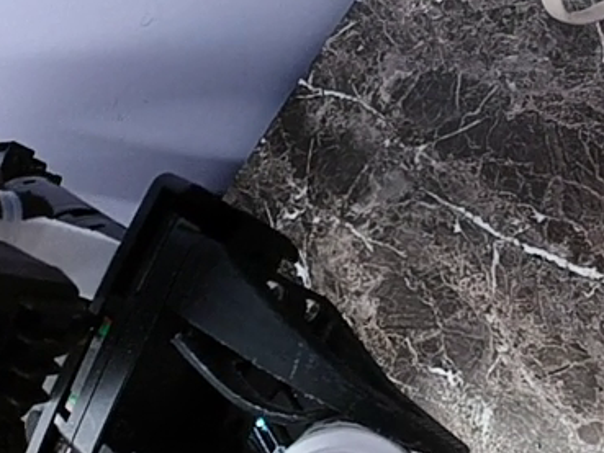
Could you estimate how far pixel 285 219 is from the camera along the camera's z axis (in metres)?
0.59

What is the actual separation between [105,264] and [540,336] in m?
0.31

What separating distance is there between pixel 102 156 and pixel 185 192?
54.6 centimetres

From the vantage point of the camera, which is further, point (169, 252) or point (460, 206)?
point (460, 206)

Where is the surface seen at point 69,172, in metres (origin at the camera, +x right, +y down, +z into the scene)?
(-0.282, -0.063, 0.639)

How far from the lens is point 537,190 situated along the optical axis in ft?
1.29

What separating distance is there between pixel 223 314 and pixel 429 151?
381 mm

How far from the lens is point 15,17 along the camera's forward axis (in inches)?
20.27

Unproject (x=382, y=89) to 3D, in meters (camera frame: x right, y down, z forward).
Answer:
(0.080, -0.138, 0.547)

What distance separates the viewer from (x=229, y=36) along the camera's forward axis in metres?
0.64

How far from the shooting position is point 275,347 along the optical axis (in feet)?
0.41

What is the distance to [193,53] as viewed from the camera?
2.072ft

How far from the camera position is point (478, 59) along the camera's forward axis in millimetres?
467

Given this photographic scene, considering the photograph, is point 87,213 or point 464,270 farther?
point 464,270

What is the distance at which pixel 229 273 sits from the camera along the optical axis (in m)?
0.13

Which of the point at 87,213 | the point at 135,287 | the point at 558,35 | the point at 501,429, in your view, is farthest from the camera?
the point at 558,35

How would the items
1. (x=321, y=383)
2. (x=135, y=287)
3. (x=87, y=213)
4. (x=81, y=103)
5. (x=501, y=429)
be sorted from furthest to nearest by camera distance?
(x=81, y=103) > (x=501, y=429) > (x=87, y=213) > (x=135, y=287) > (x=321, y=383)

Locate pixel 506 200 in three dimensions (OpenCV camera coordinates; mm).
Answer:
(156, -19, 409)

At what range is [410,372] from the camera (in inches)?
16.80

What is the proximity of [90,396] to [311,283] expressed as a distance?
0.40 metres

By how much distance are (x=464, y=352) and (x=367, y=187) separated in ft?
0.62

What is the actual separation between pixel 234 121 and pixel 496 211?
15.56 inches

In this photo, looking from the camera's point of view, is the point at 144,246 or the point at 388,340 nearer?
the point at 144,246
